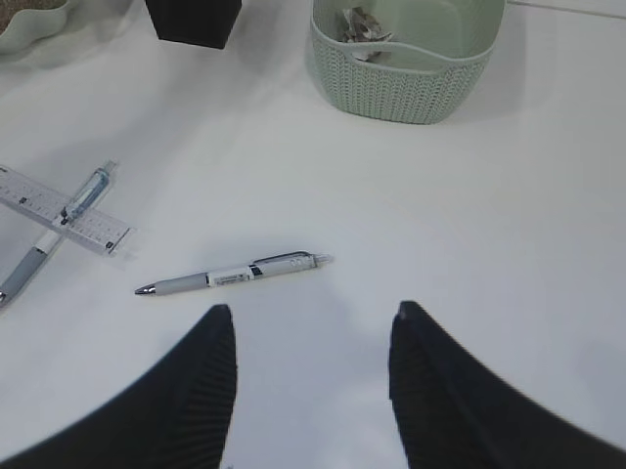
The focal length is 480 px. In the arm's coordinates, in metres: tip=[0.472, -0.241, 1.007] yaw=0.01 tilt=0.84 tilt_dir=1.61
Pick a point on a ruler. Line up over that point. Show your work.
Ruler: pixel (96, 232)
Where the gripper would land: (315, 385)
Error right in the image ≈ -0.176 m
Error up in the image ≈ 0.122 m
Image right, in the arm's axes = (cos(yaw), sin(yaw)) = (cos(0.01), sin(0.01)) = (1.000, 0.010)
Image up, in the arm's axes = (-sin(yaw), cos(yaw)) = (-0.010, 1.000)
Move = error right × image right + error up × image up = -0.176 × (1.000, 0.010) + 0.122 × (-0.010, 1.000) = (-0.177, 0.120) m
New position = tip + move = (0.472, -0.241) + (-0.177, 0.120) = (0.295, -0.121) m
Length of the move = √((-0.177)² + 0.120²) = 0.214 m
Lined up before moving (within 0.02 m)? 0.214 ≥ 0.02, so no
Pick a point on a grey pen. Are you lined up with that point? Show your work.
Grey pen: pixel (298, 261)
Where the gripper would land: (315, 385)
Error right in the image ≈ -0.011 m
Error up in the image ≈ 0.090 m
Image right, in the arm's axes = (cos(yaw), sin(yaw)) = (cos(0.01), sin(0.01)) = (1.000, 0.010)
Image up, in the arm's axes = (-sin(yaw), cos(yaw)) = (-0.010, 1.000)
Move = error right × image right + error up × image up = -0.011 × (1.000, 0.010) + 0.090 × (-0.010, 1.000) = (-0.012, 0.090) m
New position = tip + move = (0.472, -0.241) + (-0.012, 0.090) = (0.460, -0.151) m
Length of the move = √((-0.012)² + 0.090²) = 0.091 m
Lined up (within 0.02 m)? 0.091 ≥ 0.02, so no
